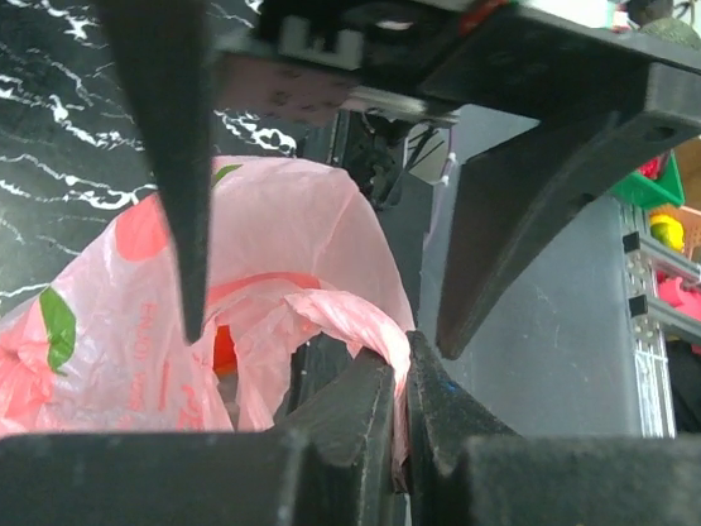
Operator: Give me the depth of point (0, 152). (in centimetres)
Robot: 41.6
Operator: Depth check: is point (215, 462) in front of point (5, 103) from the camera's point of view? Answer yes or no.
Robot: Yes
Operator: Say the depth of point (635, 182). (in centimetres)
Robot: 78.1
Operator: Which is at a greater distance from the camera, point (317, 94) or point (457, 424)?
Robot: point (317, 94)
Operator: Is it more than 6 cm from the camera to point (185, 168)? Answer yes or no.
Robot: Yes
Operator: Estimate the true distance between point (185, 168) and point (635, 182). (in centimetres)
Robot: 80.2
